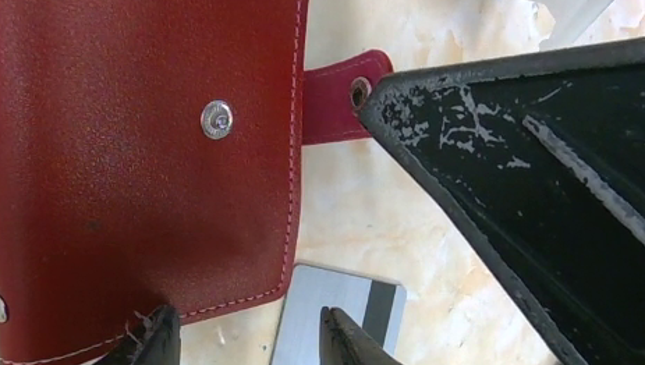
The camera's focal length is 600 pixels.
Estimate depth: the point at (x=140, y=261).
A) 9.9 inches
B) 5.3 inches
C) 2.8 inches
-> B)
Range to the point at (x=50, y=35)?
A) 6.3 inches
B) 4.5 inches
-> B)
what is distance of the point at (x=170, y=237) to the camera
A) 2.6 inches
B) 11.3 inches
C) 5.5 inches
D) 23.5 inches
-> C)
Give the 3D distance separating the point at (x=280, y=265) and the point at (x=10, y=293).
A) 2.8 inches
B) 5.3 inches
-> A)
I want to know how far the point at (x=10, y=293) is from the camera.
A) 8.4 inches
B) 4.7 inches
C) 15.1 inches
-> B)
I wonder if the point at (x=408, y=273) is further away from the camera than the point at (x=280, y=265).
A) Yes
B) No
-> A)
